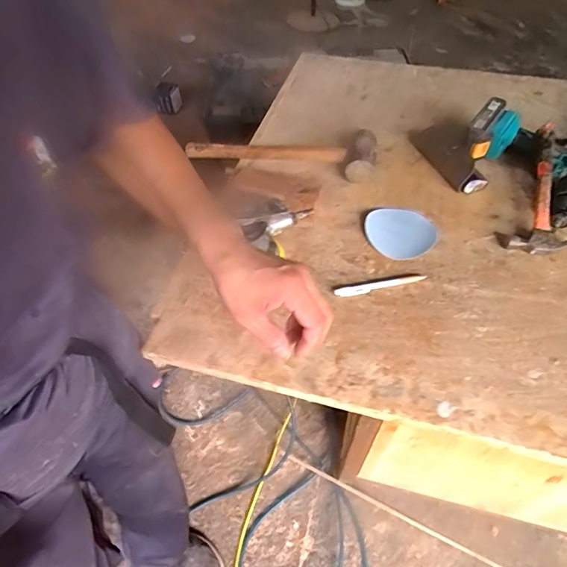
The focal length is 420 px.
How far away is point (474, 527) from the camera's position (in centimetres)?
111.8

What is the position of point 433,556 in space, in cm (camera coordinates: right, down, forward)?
(38.6, 70.4, 107.6)

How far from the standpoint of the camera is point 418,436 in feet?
2.67

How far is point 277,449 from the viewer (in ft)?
4.12

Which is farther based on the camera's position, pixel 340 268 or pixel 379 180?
pixel 379 180

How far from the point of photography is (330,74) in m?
1.13

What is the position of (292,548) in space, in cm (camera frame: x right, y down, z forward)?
(2.5, 70.1, 110.2)

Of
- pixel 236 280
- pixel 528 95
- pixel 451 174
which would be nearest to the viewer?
pixel 236 280

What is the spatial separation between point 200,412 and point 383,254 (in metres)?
0.92

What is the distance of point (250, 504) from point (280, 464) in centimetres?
13.6

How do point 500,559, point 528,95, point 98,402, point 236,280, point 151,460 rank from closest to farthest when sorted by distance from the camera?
1. point 236,280
2. point 98,402
3. point 151,460
4. point 528,95
5. point 500,559

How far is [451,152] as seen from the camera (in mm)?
790

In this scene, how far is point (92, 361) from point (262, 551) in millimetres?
907

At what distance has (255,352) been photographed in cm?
55.6

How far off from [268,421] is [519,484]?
0.71m

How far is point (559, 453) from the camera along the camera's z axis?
1.539 feet

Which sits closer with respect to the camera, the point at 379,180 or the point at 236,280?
the point at 236,280

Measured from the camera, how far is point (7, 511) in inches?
16.37

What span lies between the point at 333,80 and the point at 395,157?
407 mm

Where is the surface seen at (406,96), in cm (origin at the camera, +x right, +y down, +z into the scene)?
(31.3, -47.4, 105.8)

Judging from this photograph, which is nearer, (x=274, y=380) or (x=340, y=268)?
(x=274, y=380)

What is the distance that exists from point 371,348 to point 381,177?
1.236ft

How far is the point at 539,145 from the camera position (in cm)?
73.9
